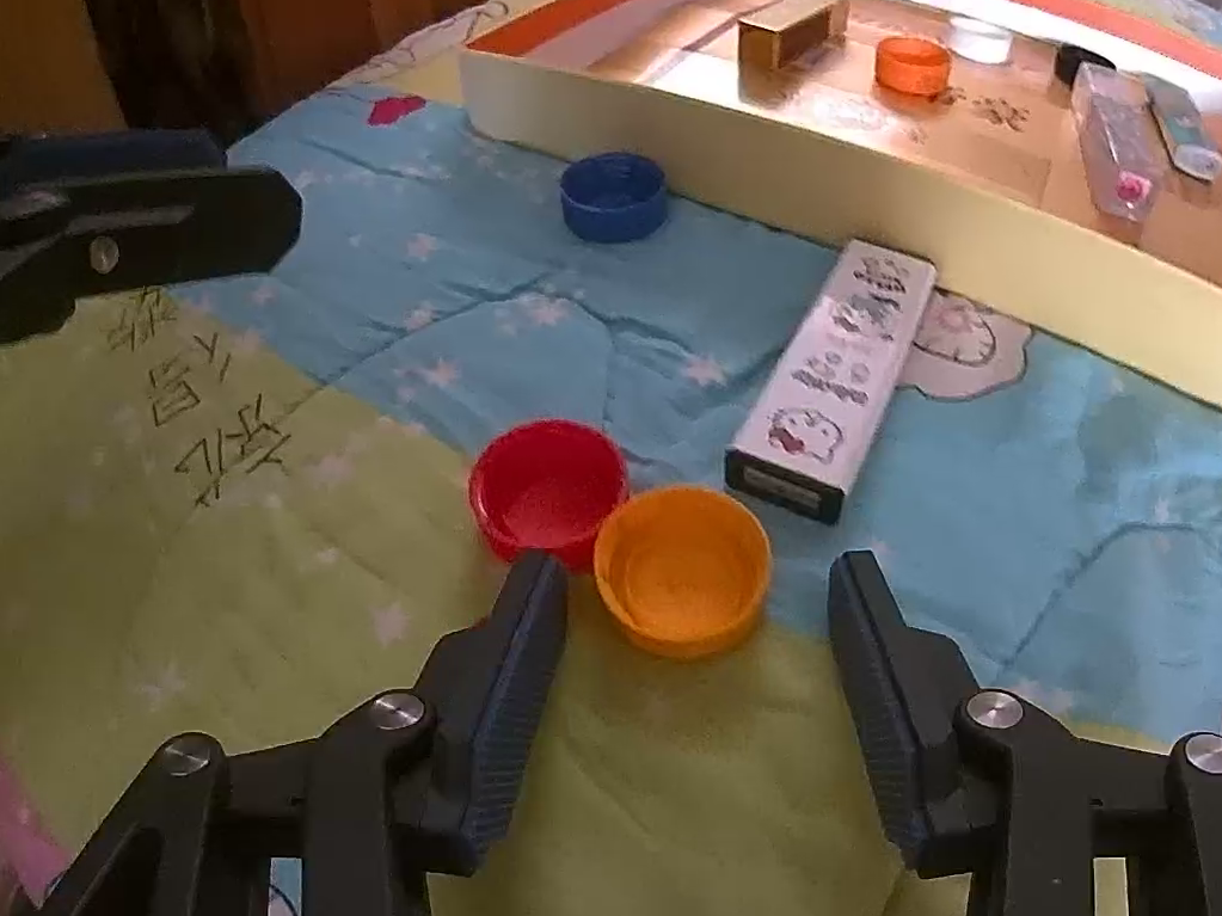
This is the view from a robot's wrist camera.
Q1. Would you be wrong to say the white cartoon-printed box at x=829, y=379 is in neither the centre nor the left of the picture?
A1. No

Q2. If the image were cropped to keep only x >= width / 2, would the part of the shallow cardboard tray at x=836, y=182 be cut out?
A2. No

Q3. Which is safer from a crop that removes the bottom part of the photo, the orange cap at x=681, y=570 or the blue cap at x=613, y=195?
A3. The blue cap

